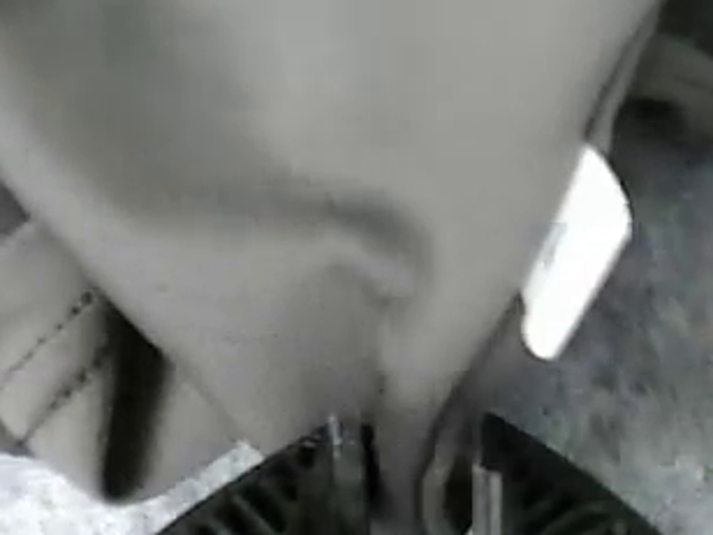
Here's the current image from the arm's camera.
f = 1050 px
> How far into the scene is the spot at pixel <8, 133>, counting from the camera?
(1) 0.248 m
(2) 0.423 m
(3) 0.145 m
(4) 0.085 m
(3) 0.145 m
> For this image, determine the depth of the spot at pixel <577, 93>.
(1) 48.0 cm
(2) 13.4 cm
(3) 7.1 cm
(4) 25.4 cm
(2) 13.4 cm
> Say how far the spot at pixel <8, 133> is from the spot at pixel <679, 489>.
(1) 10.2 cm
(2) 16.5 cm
(1) 10.2 cm
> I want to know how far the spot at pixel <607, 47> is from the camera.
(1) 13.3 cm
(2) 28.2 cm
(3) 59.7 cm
(1) 13.3 cm
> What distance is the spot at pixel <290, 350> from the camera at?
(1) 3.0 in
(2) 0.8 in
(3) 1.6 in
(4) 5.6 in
(4) 5.6 in
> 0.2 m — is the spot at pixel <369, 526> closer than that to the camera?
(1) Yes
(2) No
(1) Yes
